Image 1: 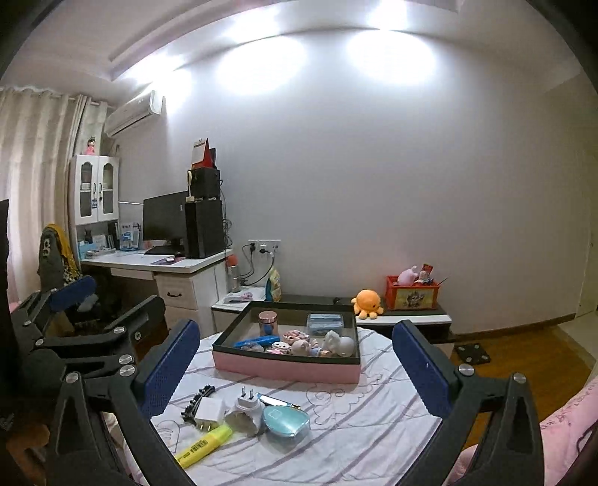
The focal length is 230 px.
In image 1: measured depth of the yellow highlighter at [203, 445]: 20.9cm
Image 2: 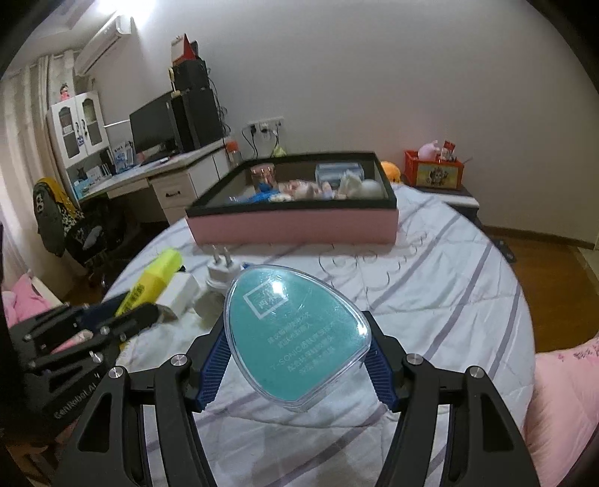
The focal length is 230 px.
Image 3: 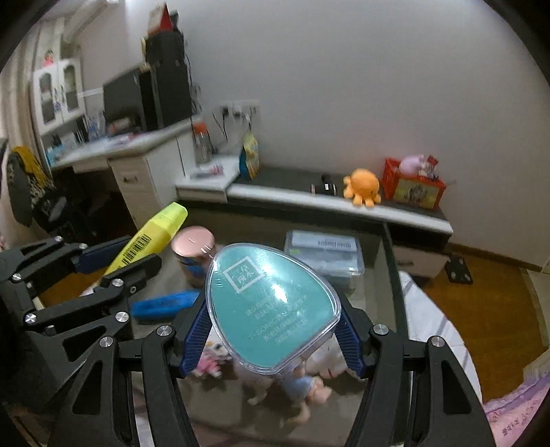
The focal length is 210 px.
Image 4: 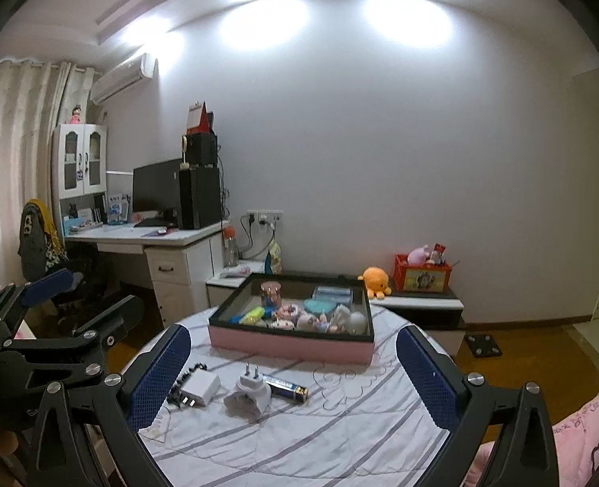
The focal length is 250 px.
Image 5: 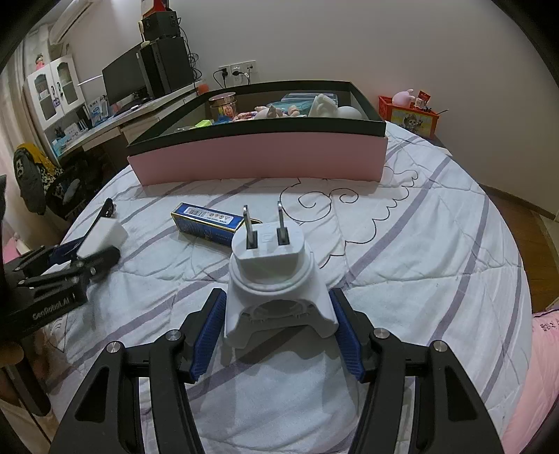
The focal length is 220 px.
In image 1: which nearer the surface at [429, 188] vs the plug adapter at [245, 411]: the plug adapter at [245, 411]
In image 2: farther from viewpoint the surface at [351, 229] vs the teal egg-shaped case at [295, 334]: the surface at [351, 229]
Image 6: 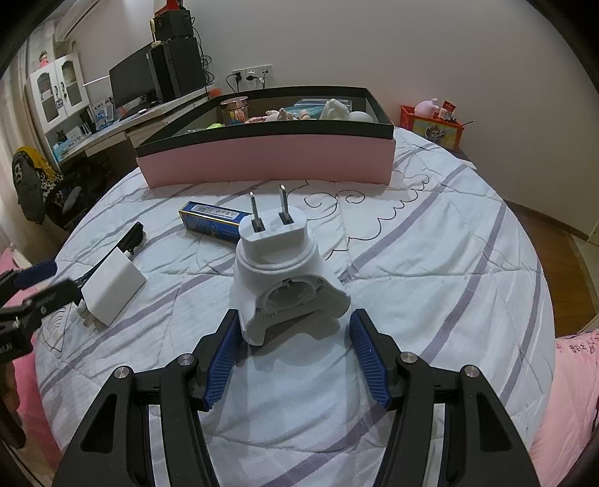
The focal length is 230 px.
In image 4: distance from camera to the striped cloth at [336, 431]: 22.8cm
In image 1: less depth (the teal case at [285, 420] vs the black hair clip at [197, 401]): the teal case
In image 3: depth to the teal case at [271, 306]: 8.7cm
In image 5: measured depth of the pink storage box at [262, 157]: 18.2cm
